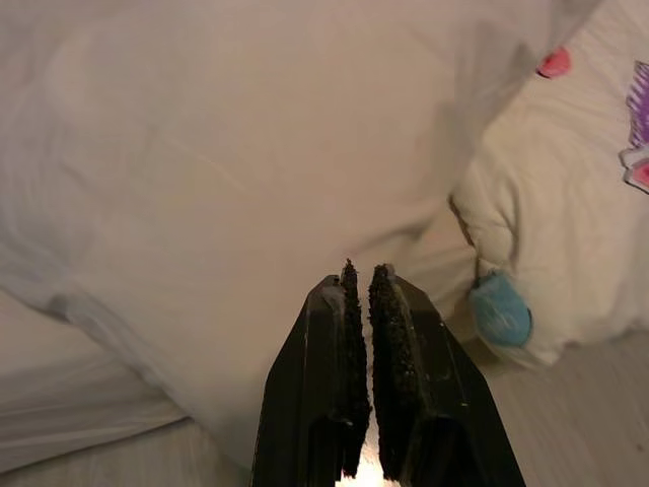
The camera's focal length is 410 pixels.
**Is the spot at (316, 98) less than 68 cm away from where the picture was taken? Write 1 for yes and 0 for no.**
1

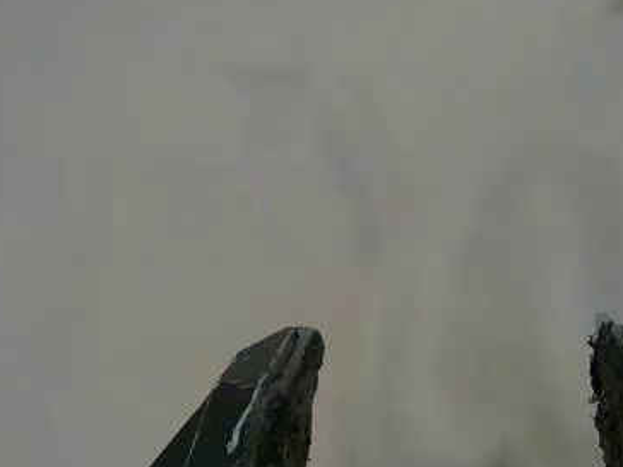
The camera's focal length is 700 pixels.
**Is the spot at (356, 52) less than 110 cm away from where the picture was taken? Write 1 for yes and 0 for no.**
1

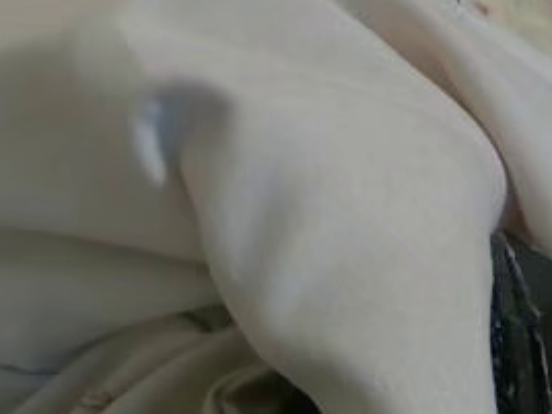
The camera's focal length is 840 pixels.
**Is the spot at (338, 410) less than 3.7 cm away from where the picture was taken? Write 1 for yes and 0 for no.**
0

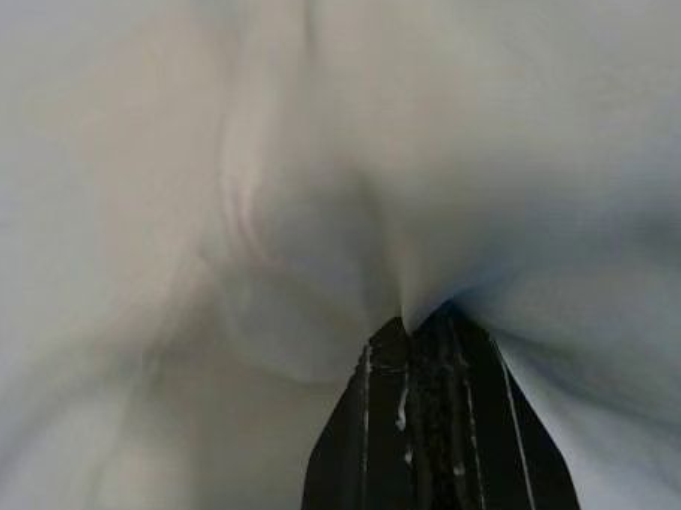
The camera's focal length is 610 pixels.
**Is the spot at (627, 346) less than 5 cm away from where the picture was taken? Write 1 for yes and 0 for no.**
0

